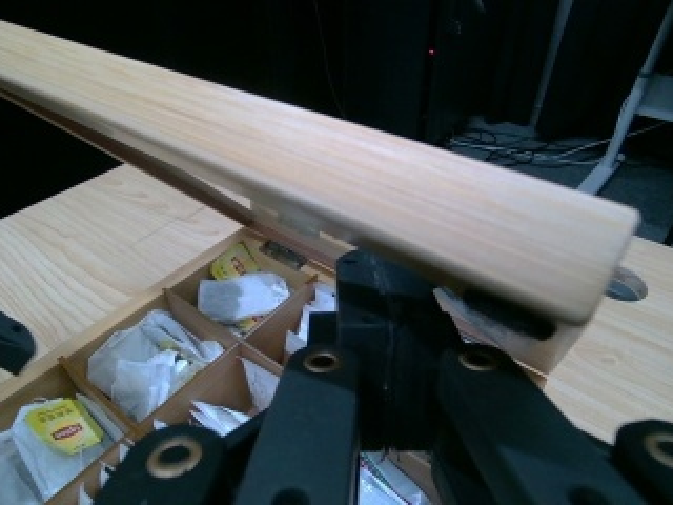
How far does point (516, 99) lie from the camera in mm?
2246

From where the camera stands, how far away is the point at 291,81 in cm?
153.5

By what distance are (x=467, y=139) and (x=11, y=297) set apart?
2070 millimetres

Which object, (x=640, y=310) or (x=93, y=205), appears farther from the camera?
(x=93, y=205)

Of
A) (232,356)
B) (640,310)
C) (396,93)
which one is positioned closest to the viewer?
(232,356)

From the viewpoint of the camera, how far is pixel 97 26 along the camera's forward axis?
952 millimetres

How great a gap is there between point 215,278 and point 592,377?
27.8cm

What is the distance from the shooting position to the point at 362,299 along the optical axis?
0.09 meters

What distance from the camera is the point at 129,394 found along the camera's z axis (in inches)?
10.00

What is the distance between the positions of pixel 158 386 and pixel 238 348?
0.149 ft

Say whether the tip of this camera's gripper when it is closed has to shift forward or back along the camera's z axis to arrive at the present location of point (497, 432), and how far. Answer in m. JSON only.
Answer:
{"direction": "back", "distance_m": 0.057}

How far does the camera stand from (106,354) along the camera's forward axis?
0.865 feet

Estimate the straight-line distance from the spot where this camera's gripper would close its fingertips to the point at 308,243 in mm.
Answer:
198

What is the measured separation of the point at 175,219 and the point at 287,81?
1163 mm

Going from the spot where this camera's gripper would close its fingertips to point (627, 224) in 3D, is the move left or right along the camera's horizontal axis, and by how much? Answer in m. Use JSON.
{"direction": "right", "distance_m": 0.023}

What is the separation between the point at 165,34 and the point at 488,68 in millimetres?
1683

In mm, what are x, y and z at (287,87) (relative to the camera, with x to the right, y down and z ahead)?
(-165, -552, 1526)

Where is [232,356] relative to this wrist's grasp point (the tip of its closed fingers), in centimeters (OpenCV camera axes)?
(-6.7, 5.2, 14.3)

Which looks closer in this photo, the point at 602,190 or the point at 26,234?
the point at 26,234

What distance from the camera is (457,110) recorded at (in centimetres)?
208.8

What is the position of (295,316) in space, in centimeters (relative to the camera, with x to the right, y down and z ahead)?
(-2.6, 4.1, 29.2)

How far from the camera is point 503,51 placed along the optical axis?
213.9 centimetres

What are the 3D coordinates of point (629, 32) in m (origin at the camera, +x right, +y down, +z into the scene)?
(1.226, -0.919, 1.897)

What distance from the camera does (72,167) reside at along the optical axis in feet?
3.26

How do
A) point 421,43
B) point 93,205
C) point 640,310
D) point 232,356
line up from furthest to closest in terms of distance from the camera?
1. point 421,43
2. point 93,205
3. point 640,310
4. point 232,356

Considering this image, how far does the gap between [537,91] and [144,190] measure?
2161mm

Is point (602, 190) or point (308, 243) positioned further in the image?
point (602, 190)
